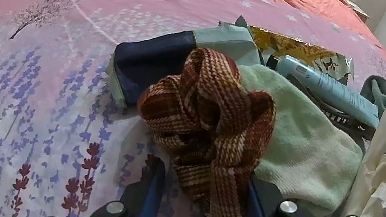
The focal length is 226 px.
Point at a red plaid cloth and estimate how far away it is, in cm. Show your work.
Location: (209, 122)
Opposite edges: (177, 179), (272, 97)
Apparent size = sqrt((272 - 177)^2 + (179 - 97)^2) = 125 px
Actual size ≈ 6.3 cm
Depth = focal length * actual size / apparent size = 226 * 6.3 / 125 = 11.4 cm
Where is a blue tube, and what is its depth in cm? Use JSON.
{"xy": [322, 86], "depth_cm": 16.6}
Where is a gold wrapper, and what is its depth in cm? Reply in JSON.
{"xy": [294, 49], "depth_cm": 20.0}
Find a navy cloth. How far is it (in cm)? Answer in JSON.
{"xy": [150, 63], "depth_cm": 15.0}
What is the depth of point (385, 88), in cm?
19.3
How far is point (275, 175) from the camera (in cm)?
12.4
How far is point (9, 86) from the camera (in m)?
0.14
